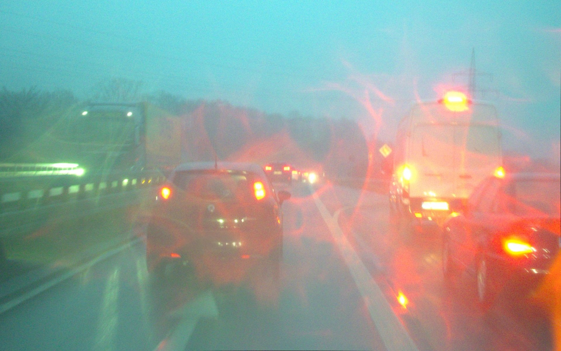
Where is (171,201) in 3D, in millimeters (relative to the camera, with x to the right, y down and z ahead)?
(-1194, 325, 11112)

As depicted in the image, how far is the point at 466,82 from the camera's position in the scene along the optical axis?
1887 cm

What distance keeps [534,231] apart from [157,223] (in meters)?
4.21

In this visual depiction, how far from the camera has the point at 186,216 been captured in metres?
11.1

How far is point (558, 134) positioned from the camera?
8843 millimetres

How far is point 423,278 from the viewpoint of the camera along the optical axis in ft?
61.9

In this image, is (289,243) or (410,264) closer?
(289,243)

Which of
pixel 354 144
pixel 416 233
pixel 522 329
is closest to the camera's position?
pixel 522 329

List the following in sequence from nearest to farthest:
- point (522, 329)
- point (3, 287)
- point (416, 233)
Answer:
1. point (522, 329)
2. point (3, 287)
3. point (416, 233)

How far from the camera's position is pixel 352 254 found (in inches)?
609

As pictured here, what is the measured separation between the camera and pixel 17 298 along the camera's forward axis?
1041 centimetres

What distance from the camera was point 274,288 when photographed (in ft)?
35.9

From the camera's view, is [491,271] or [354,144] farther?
[354,144]

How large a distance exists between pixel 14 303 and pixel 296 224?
3.12 meters

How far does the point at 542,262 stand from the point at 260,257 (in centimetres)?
341

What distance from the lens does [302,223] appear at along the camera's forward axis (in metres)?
11.2

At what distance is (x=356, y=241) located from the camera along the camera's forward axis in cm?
1836

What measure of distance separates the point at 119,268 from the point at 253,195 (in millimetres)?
1683

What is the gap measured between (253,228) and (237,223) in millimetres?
188

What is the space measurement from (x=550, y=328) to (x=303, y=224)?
10.4ft

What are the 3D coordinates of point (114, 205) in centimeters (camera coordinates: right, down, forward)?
(-181, 37, 1103)

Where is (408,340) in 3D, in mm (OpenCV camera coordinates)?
(1090, 1412, 8434)

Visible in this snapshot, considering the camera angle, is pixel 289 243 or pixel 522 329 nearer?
pixel 522 329
